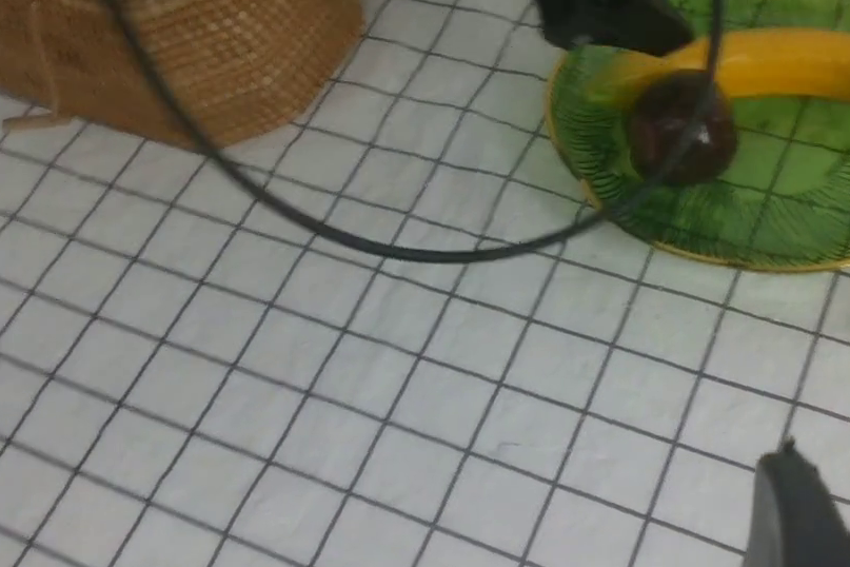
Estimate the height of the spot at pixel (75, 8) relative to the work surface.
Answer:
112 millimeters
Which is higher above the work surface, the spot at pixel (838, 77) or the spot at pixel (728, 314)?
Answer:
The spot at pixel (838, 77)
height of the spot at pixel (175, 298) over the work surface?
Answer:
0 millimeters
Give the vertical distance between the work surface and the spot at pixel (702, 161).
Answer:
41 millimeters
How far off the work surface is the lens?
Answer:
452 millimeters
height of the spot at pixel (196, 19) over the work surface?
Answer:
102 millimeters
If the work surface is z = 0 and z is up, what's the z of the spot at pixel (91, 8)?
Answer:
114 millimeters
